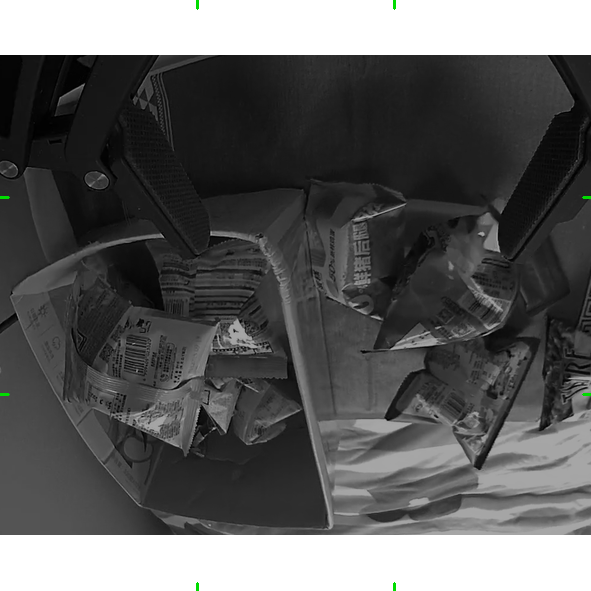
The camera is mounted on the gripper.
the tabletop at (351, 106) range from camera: 10 in.
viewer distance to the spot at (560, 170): 3 in.
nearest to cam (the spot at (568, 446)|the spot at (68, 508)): The spot at (568, 446).
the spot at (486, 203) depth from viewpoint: 11 in.
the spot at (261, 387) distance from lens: 14 in.
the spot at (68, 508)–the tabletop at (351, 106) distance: 41 in.
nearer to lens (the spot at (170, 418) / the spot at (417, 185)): The spot at (170, 418).
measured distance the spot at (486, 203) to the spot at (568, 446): 27 in.
